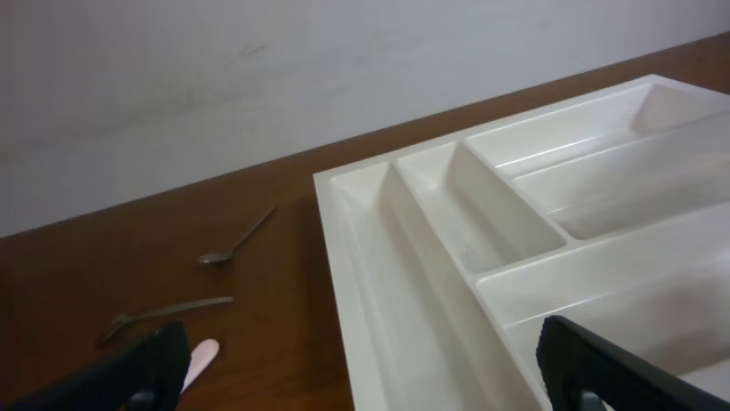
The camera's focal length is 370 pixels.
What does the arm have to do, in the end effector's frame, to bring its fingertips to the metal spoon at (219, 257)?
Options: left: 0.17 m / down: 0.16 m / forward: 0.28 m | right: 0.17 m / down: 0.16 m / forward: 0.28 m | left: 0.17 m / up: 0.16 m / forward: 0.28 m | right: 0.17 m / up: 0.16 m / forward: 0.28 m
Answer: left: 0.17 m / down: 0.16 m / forward: 0.28 m
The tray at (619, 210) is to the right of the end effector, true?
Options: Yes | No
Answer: Yes
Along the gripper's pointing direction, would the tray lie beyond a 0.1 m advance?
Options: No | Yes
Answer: Yes
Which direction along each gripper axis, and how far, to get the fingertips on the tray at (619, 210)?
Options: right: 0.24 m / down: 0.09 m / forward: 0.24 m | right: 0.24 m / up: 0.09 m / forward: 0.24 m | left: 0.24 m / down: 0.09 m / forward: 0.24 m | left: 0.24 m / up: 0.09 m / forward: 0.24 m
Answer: right: 0.24 m / down: 0.09 m / forward: 0.24 m
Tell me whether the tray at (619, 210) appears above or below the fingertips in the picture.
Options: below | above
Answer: above
